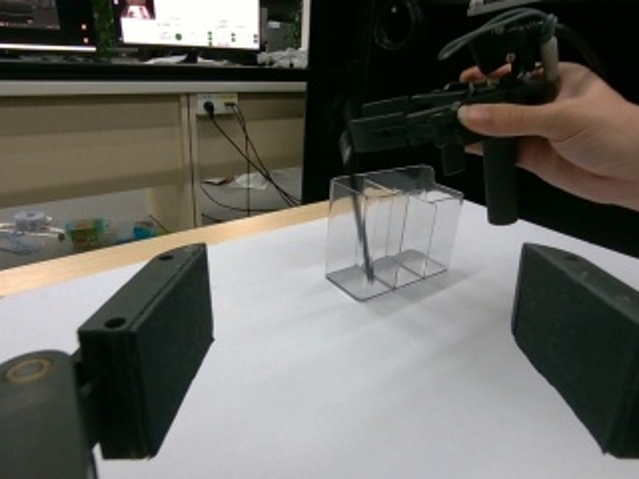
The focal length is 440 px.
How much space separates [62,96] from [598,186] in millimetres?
1515

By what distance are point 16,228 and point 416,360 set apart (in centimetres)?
213.6

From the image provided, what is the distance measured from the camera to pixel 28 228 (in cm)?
194.3

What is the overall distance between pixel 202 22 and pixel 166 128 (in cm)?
54.5

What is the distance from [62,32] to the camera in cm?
159.4

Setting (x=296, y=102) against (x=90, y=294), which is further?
(x=296, y=102)

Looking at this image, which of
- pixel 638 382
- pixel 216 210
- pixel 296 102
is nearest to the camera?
pixel 638 382

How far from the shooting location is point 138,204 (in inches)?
89.08

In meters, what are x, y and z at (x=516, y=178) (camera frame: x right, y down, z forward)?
(0.154, -0.048, 0.335)

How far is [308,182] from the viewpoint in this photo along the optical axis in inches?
62.19

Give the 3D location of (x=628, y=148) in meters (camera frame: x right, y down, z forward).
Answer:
(0.190, -0.056, 0.261)

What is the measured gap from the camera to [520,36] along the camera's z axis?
26.7cm

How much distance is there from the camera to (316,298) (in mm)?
400

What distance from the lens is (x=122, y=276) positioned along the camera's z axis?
1.371 feet

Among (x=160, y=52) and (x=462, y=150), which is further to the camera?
(x=160, y=52)

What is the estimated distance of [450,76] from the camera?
1.215 m

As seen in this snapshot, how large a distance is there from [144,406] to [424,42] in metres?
1.372
